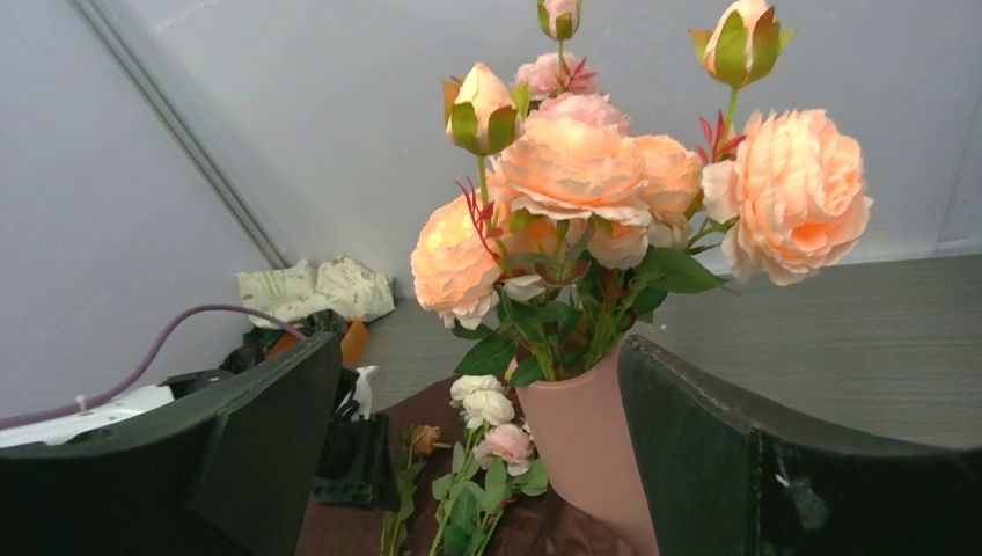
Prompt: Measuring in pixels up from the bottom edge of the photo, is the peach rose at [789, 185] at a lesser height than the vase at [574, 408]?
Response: no

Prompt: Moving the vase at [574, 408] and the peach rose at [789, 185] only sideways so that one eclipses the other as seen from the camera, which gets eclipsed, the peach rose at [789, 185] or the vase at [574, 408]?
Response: the vase

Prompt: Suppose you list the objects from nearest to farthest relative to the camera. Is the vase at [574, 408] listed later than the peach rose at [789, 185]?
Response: yes

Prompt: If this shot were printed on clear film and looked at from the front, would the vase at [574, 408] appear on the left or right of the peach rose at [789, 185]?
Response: left

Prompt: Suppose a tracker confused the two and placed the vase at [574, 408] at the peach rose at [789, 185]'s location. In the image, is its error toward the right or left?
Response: right

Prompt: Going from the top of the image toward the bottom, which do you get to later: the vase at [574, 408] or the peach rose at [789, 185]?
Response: the vase

